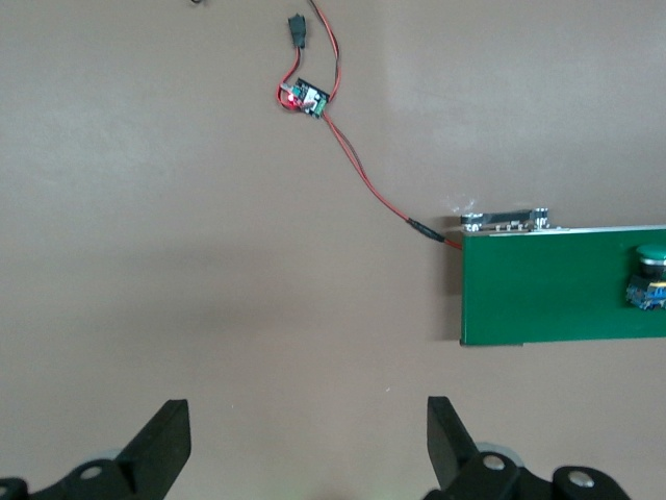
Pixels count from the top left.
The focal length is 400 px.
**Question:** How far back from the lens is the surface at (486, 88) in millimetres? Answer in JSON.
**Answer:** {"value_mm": 540}

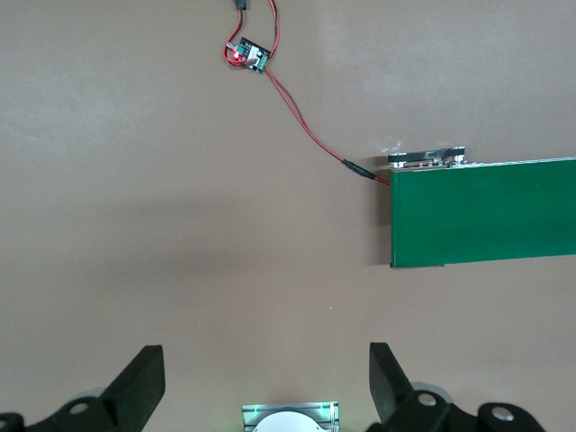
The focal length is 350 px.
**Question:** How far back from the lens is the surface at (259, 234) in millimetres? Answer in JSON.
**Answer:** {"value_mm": 608}

